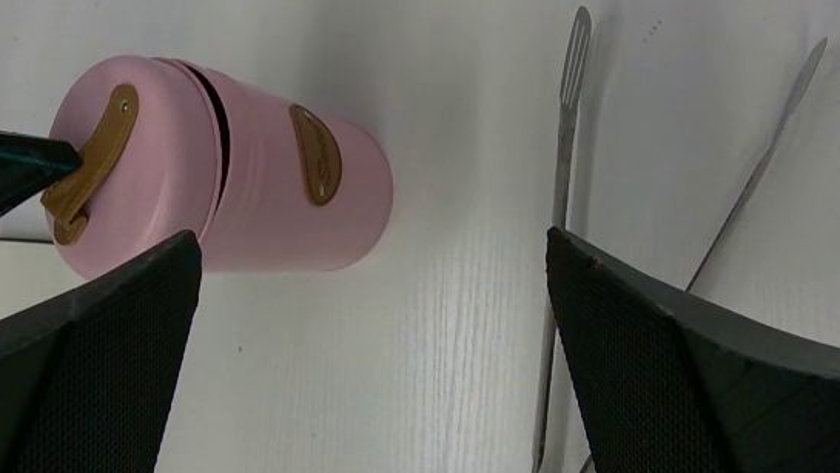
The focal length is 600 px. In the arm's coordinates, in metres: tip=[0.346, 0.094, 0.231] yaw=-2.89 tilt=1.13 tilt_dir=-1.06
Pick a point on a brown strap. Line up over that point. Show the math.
Brown strap: at (70, 193)
Spot straight below the gripper: (558, 264)
Gap right in the picture ≈ -0.173 m
Gap up in the picture ≈ 0.030 m
Picture right, in the arm's axes = (cos(yaw), sin(yaw)) = (cos(-2.89), sin(-2.89)) = (-0.969, -0.249)
Picture up, in the arm's axes = (-sin(yaw), cos(yaw)) = (0.249, -0.969)
Move = gap right × picture right + gap up × picture up = -0.173 × (-0.969, -0.249) + 0.030 × (0.249, -0.969) = (0.175, 0.014) m
New position = tip + move = (0.346, 0.094) + (0.175, 0.014) = (0.521, 0.108) m
Length of the move = √(0.175² + 0.014²) = 0.176 m
Lined up already (within 0.02 m)? 0.176 ≥ 0.02, so no
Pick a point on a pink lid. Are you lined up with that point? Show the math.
Pink lid: at (159, 190)
Spot straight below the gripper: (558, 264)
Gap right in the picture ≈ -0.121 m
Gap up in the picture ≈ 0.028 m
Picture right, in the arm's axes = (cos(yaw), sin(yaw)) = (cos(-2.89), sin(-2.89)) = (-0.969, -0.249)
Picture up, in the arm's axes = (-sin(yaw), cos(yaw)) = (0.249, -0.969)
Move = gap right × picture right + gap up × picture up = -0.121 × (-0.969, -0.249) + 0.028 × (0.249, -0.969) = (0.124, 0.003) m
New position = tip + move = (0.346, 0.094) + (0.124, 0.003) = (0.470, 0.097) m
Length of the move = √(0.124² + 0.003²) = 0.124 m
Lined up (within 0.02 m)? 0.124 ≥ 0.02, so no
